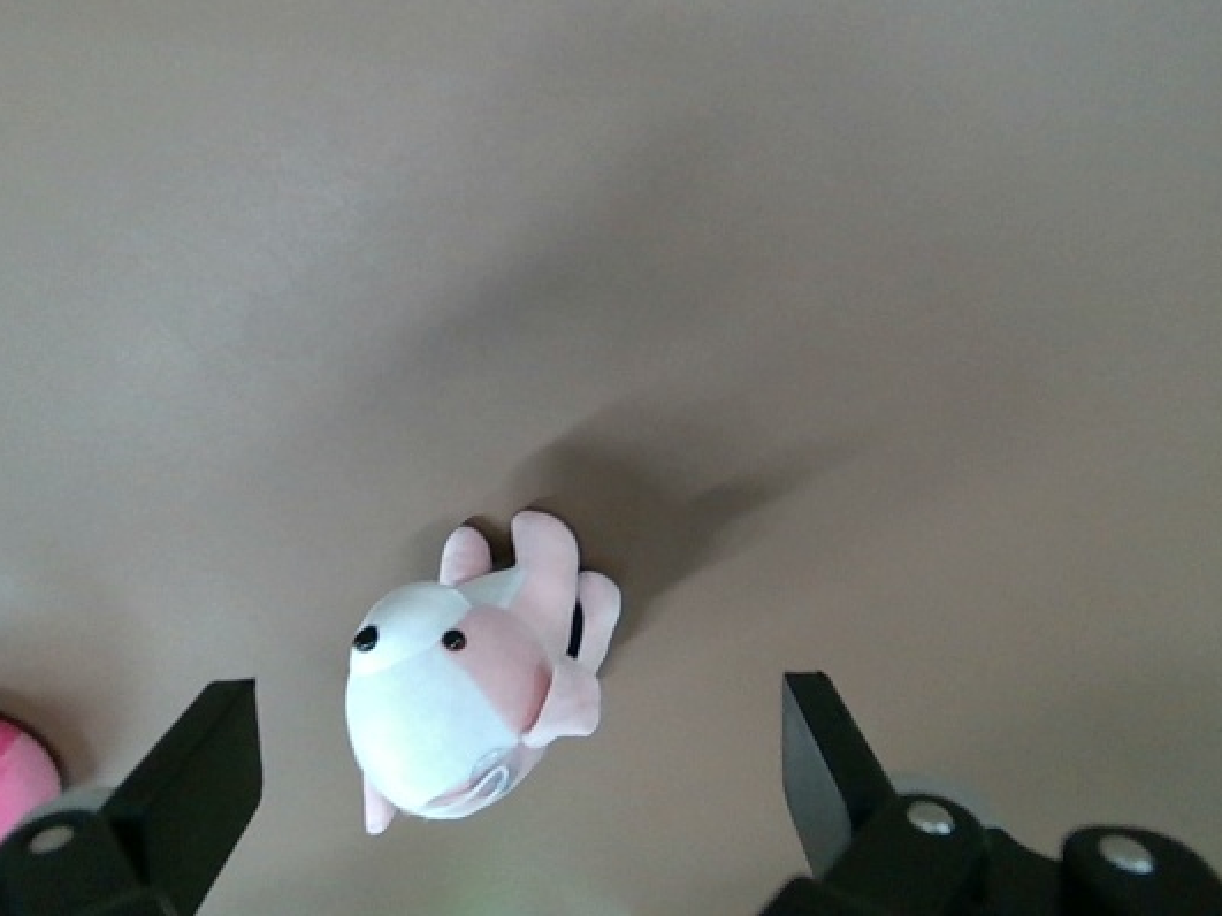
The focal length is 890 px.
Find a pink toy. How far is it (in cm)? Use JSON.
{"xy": [470, 675], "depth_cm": 41.8}
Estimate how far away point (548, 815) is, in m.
0.665
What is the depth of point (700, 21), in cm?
39.4
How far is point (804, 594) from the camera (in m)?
0.532
